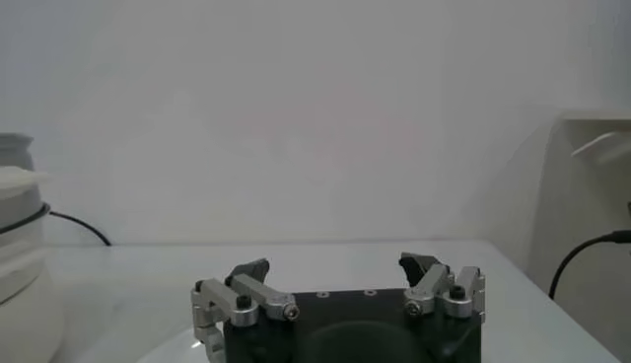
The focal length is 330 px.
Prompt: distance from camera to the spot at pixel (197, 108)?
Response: Approximately 568 mm.

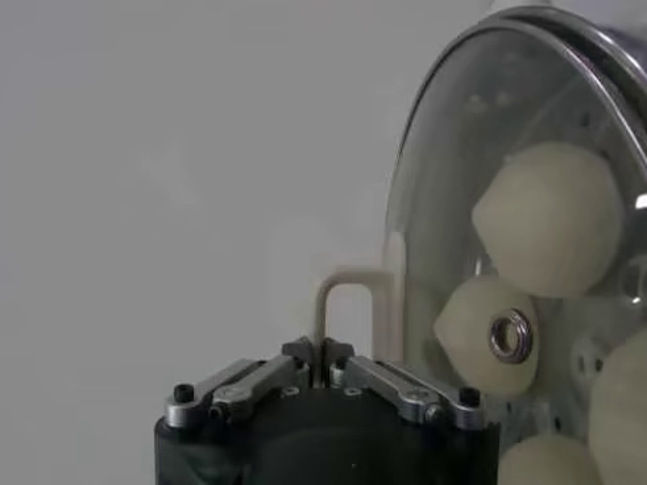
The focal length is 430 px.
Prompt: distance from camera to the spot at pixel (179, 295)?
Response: Approximately 532 mm.

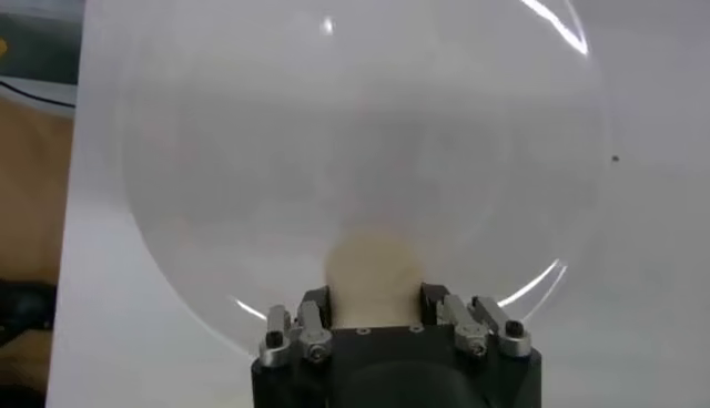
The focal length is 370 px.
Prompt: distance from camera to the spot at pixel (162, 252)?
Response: Approximately 240 mm.

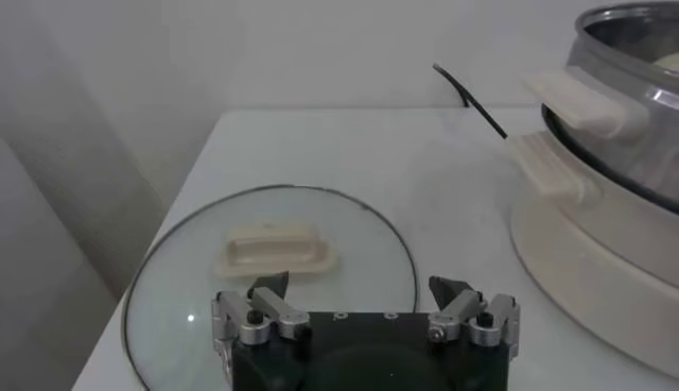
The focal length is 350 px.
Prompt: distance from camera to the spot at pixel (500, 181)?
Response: Approximately 486 mm.

